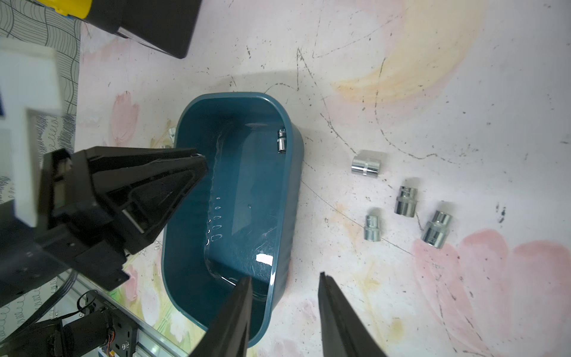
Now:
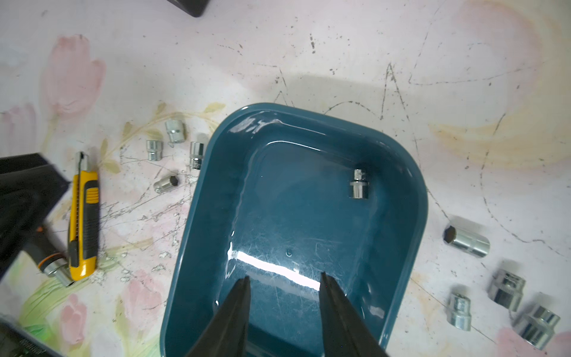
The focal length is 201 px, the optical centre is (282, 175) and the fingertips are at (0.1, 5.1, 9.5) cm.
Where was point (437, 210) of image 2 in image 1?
[347, 149]
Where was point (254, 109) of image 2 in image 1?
[195, 101]
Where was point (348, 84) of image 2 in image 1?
[273, 72]
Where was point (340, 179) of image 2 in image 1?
[273, 140]
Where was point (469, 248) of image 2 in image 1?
[364, 171]
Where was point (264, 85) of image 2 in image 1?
[224, 89]
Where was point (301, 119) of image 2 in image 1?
[228, 99]
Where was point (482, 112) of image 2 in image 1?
[368, 62]
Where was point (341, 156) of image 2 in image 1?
[271, 123]
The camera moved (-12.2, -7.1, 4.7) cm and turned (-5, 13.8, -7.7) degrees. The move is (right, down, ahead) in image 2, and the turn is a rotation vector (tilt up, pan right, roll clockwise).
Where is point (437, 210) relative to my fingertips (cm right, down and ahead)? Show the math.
In image 1: (347, 149)
Lens distortion: small
Corrected for the turn = (347, 149) rotated by (5, -13.8, 7.7) degrees = (301, 138)
Shift in x = 301 - 437 = -136 px
Pixels from centre = 301 - 282 = 19 px
Depth = (focal length * move right - pixels from centre * move ahead) / shift = (201 * (-12.2) - 19 * 4.7) / (-136) = (-2452.2 - 89.3) / (-136) = -2541.5 / (-136) = 18.7 cm
Right of the camera: about 14.6 cm
Down from the camera: about 3.1 cm
From the fingertips = (right, down, depth) - fingertips = (14.6, 3.1, 18.7) - (0.1, 5.1, 9.5) = (14.5, -2.0, 9.2) cm
Between the fingers? no
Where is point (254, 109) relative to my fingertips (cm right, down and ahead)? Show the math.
In image 1: (195, 101)
Lens distortion: small
Corrected for the turn = (195, 101) rotated by (5, -13.8, 7.7) degrees = (139, 50)
Shift in x = 139 - 254 = -115 px
Pixels from centre = 139 - 282 = -143 px
Depth = (focal length * move right - pixels from centre * move ahead) / shift = (201 * (-12.2) - (-143) * 4.7) / (-115) = (-2452.2 - (-672.1)) / (-115) = -1780.1 / (-115) = 15.5 cm
Right of the camera: about -2.2 cm
Down from the camera: about -4.7 cm
From the fingertips = (right, down, depth) - fingertips = (-2.2, -4.7, 15.5) - (0.1, 5.1, 9.5) = (-2.3, -9.8, 6.0) cm
Between the fingers? no
